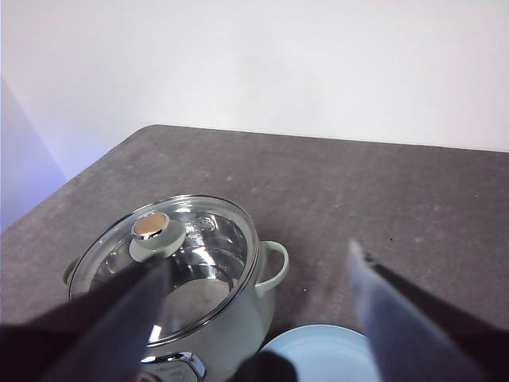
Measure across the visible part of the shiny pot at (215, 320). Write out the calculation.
Actual span ≈ 25.1 cm
Edges: (124, 217), (249, 355)
Span in the image = √((249 − 124)² + (355 − 217)²) = 186 px
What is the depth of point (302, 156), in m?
0.819
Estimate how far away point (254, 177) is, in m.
0.787
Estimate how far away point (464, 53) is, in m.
0.632
